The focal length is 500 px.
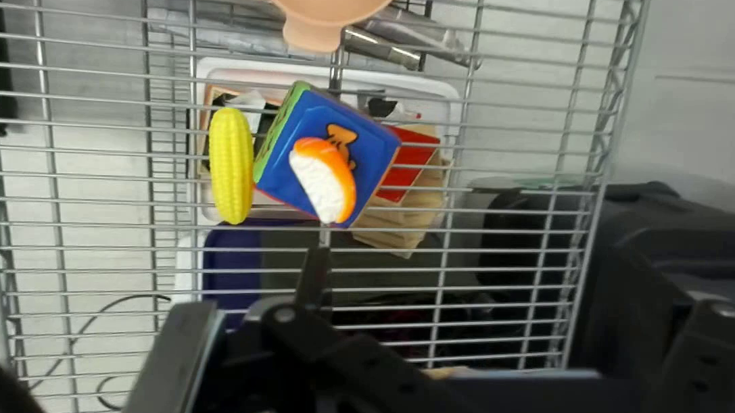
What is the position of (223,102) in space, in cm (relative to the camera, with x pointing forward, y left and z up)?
(70.3, 20.1, 14.6)

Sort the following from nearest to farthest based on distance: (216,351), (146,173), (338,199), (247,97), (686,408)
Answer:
(686,408), (216,351), (338,199), (247,97), (146,173)

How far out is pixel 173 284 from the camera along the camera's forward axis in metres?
1.108

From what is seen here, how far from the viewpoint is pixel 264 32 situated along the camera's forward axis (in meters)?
0.864

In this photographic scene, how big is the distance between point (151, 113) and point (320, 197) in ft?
2.621

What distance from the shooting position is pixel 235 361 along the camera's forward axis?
0.109 m

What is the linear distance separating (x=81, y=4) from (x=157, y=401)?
1.032 metres

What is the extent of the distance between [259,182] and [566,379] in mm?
267

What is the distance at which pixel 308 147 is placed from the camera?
1.001 ft

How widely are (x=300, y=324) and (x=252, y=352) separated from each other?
12 millimetres

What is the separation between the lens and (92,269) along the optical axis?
1.084 metres

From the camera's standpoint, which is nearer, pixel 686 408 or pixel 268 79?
pixel 686 408

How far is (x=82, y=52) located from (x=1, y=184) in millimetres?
655

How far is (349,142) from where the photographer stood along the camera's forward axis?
32.6 centimetres

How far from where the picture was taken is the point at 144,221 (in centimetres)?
105.5

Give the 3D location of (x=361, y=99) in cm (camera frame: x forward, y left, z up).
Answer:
(75.1, 0.9, 16.2)

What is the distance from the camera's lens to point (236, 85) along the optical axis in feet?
2.361

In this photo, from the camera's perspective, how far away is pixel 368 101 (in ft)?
2.450

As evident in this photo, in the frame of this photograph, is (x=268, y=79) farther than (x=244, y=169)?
Yes

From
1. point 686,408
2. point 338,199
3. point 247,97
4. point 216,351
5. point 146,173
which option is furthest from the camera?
point 146,173

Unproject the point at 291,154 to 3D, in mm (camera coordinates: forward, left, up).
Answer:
(312, 48, 33)

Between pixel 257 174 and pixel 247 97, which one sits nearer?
pixel 257 174
